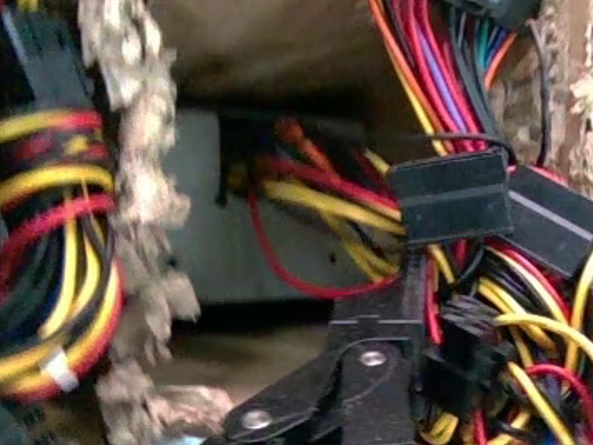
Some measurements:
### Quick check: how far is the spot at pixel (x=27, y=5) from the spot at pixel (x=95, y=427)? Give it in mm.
Approximately 87 millimetres.

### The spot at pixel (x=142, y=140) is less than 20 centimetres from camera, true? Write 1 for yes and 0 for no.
1

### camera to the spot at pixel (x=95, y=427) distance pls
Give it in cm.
Approximately 16.4 centimetres.

